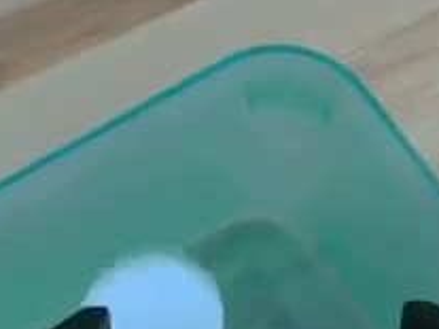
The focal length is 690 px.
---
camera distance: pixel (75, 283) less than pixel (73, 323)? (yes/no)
No.

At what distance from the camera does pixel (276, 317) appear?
Approx. 19.1 cm.

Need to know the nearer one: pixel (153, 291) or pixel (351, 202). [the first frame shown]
Pixel (153, 291).

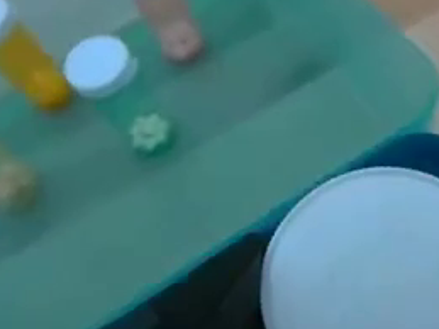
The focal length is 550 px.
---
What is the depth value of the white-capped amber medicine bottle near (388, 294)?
Approx. 9.5 cm.

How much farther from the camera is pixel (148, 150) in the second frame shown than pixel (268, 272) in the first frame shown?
8.6 cm.

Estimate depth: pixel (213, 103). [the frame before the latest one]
Approx. 22.5 cm.

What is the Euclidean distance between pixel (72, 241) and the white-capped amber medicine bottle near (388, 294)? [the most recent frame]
Approx. 20.8 cm.

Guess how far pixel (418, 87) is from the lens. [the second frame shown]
Approx. 26.6 cm.

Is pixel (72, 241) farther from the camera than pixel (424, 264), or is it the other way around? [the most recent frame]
Pixel (72, 241).

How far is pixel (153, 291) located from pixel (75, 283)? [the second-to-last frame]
Approx. 7.4 cm.

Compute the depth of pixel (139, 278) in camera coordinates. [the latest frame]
Approx. 26.1 cm.

